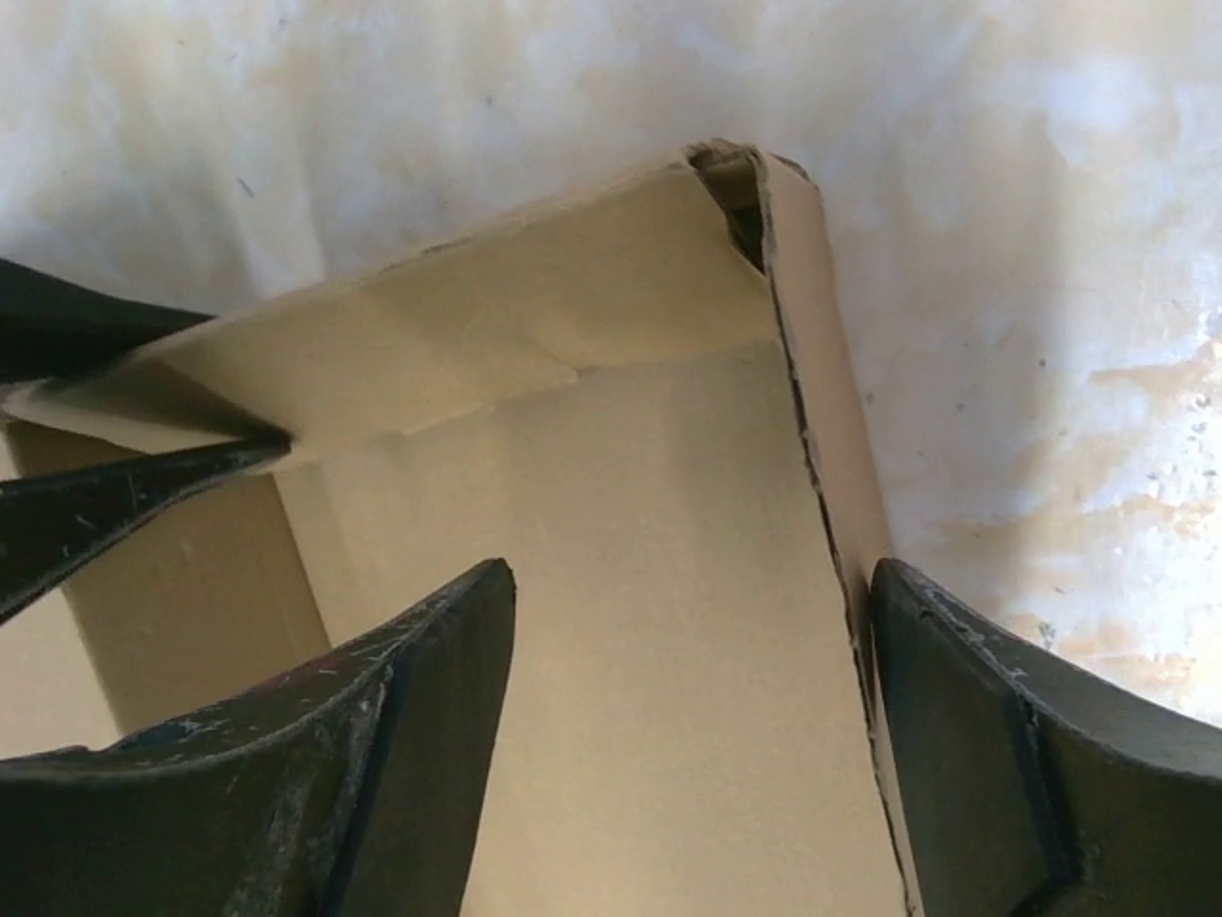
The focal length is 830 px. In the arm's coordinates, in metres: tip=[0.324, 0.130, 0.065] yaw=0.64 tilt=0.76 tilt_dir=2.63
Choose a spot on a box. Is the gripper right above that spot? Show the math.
Box: at (564, 402)
Where the gripper would land: (774, 514)
Offset right in the image ≈ -0.055 m
Offset up in the image ≈ 0.025 m
Image right, in the arm's axes = (cos(yaw), sin(yaw)) = (cos(0.64), sin(0.64)) = (0.802, 0.597)
Image up, in the arm's axes = (-sin(yaw), cos(yaw)) = (-0.597, 0.802)
Move = offset right · image right + offset up · image up = -0.055 · (0.802, 0.597) + 0.025 · (-0.597, 0.802) = (-0.059, -0.013) m
Goal = tip + move = (0.324, 0.130) + (-0.059, -0.013) = (0.265, 0.117) m
Distance to move = √((-0.059)² + (-0.013)²) = 0.060 m
Lined up (within 0.02 m)? 0.060 ≥ 0.02, so no
